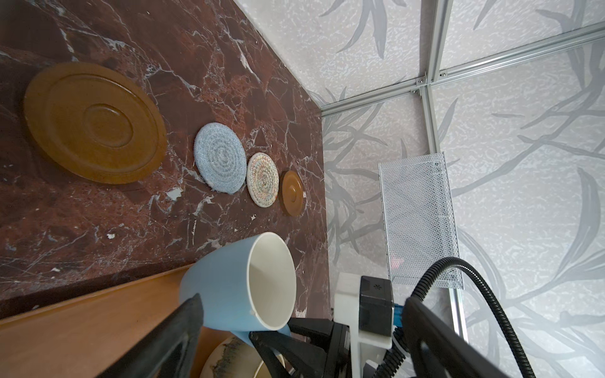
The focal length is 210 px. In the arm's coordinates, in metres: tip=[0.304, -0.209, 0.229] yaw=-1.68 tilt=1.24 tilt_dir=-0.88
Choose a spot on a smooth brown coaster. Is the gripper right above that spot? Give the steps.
Smooth brown coaster: at (95, 122)
Where the gripper would land: (75, 284)
Gap right in the image ≈ -0.018 m (measured in the arm's xy plane; from this camera angle, the point appears right of the landing spot)
Gap up in the image ≈ 0.137 m
Image right, in the arm's axes = (cos(yaw), sin(yaw)) = (cos(-1.68), sin(-1.68)) = (-0.109, -0.994)
Image up, in the arm's axes = (-sin(yaw), cos(yaw)) = (0.994, -0.109)
Move = gap right × image right + gap up × image up = -0.018 × (-0.109, -0.994) + 0.137 × (0.994, -0.109) = (0.138, 0.003) m
Target = tip + move = (0.304, -0.209) + (0.138, 0.003) = (0.442, -0.206) m
Length of the move = √(0.138² + 0.003²) = 0.138 m
Lined up (within 0.02 m)? 0.138 ≥ 0.02, so no
